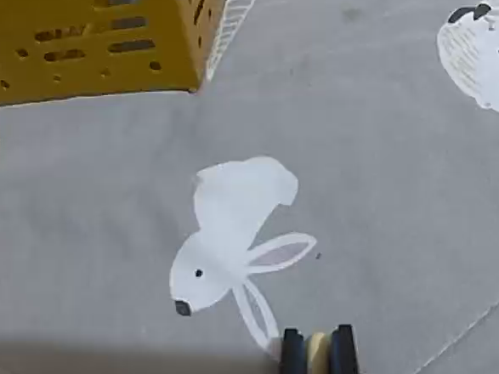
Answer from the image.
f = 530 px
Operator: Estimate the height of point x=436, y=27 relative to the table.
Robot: Measured up from the table, point x=436, y=27 is at 0.0 cm.
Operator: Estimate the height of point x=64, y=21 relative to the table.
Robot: Measured up from the table, point x=64, y=21 is at 3.4 cm.
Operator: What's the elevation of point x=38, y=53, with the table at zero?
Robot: Relative to the table, the height of point x=38, y=53 is 2.2 cm.
